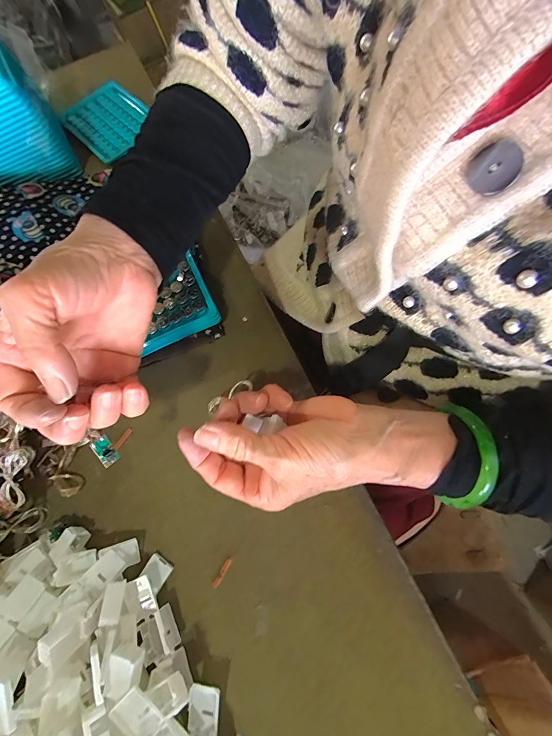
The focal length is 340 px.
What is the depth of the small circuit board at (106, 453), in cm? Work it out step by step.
Edge pixels: (95, 438), (113, 464)
Real size ≈ 2.0 cm
Size in pixels = √((113 - 95)² + (464 - 438)²) = 32 px
Distance from the camera = focal length · real size / size in pixels = 340 · 2.0 / 32 = 21.2 cm
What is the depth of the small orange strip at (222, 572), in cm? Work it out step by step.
Edge pixels: (231, 557), (213, 588)
Real size ≈ 2.7 cm
Size in pixels = √((231 - 213)² + (588 - 557)²) = 36 px
Distance from the camera = focal length · real size / size in pixels = 340 · 2.7 / 36 = 25.5 cm
